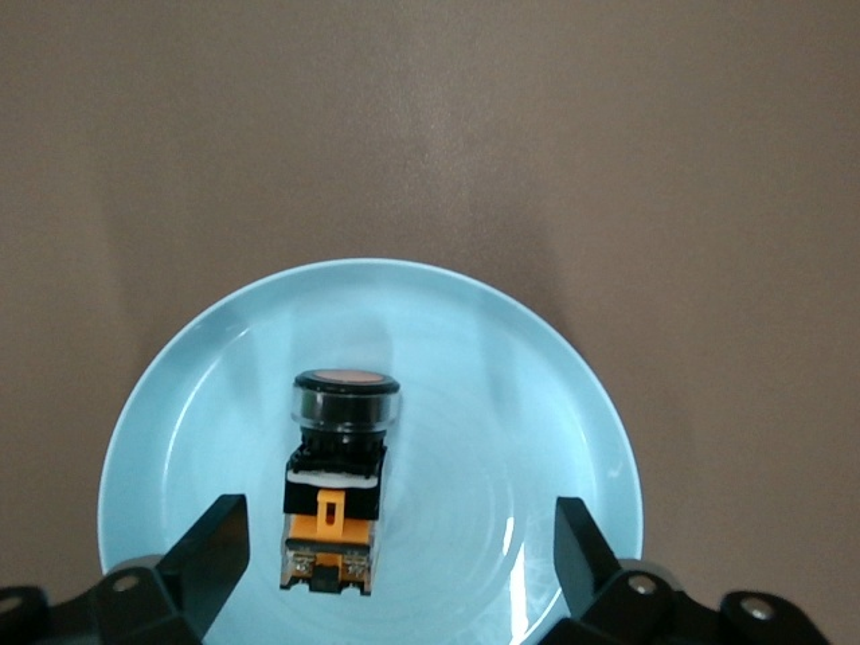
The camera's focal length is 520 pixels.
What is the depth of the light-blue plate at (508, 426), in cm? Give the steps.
Actual size ~ 17.8 cm
Edges: (108, 452), (630, 452)
Size in the image = 630 - 108 = 522 px
Distance from the camera = focal length * actual size / size in the image = 520 * 17.8 / 522 = 17.7 cm
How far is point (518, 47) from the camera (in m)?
0.186
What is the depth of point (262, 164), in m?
0.188
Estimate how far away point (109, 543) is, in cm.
17.9
